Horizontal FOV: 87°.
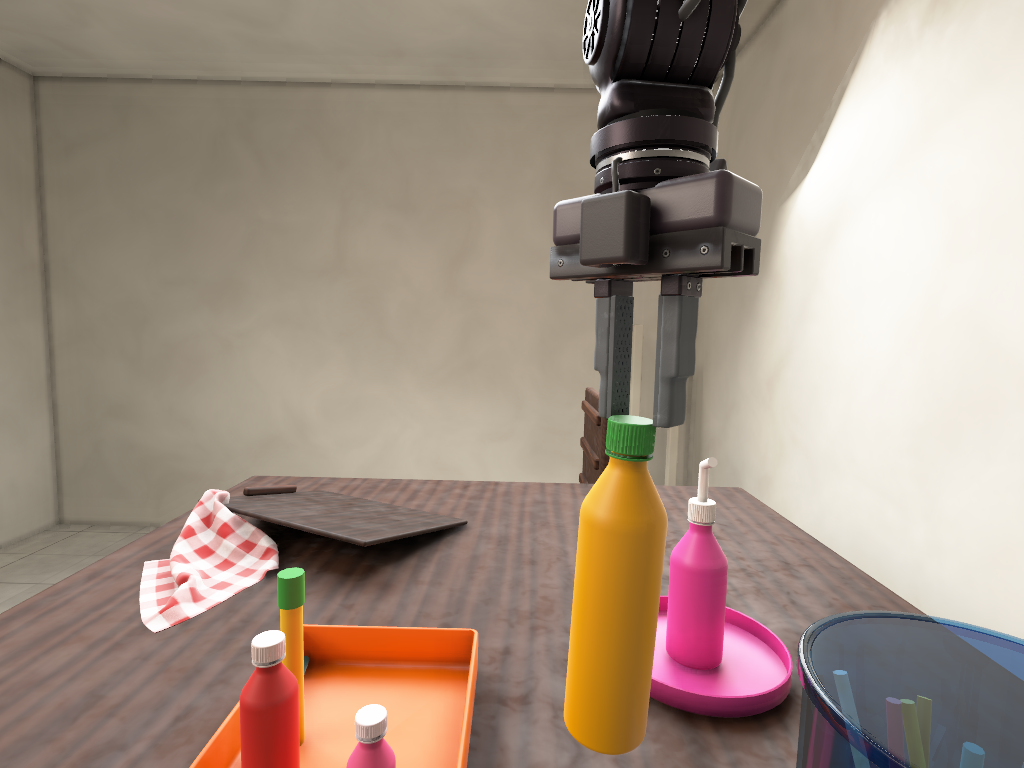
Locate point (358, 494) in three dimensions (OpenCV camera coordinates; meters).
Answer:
(-0.377, 0.272, 1.315)

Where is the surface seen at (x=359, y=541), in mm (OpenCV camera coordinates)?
(-242, 250, 848)

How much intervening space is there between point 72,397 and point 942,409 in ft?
12.633

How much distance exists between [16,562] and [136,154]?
2.125m

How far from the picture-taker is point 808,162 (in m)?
1.821

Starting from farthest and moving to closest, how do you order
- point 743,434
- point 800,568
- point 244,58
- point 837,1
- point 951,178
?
point 244,58 → point 743,434 → point 837,1 → point 951,178 → point 800,568

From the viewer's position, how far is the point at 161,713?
1.833 feet

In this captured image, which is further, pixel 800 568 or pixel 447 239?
pixel 447 239

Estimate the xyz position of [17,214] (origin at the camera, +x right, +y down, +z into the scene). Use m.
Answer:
(-2.537, -0.869, 2.745)

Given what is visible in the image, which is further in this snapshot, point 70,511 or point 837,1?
point 70,511

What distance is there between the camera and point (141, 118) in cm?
283.1

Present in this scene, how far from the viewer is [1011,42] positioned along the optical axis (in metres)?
1.077

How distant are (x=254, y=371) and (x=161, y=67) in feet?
5.189

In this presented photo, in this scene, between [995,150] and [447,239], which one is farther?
[447,239]

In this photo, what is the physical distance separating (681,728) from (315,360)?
274.8cm

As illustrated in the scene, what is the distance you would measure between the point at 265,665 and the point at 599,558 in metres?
0.279

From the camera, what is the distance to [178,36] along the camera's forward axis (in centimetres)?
239.6

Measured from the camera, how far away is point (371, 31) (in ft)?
7.610

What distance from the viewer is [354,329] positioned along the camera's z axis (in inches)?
115.41

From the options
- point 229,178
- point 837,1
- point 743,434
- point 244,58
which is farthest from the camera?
point 229,178

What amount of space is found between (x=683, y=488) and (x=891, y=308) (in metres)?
0.718

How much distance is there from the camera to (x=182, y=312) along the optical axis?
9.604 ft

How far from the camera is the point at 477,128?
2.828 m
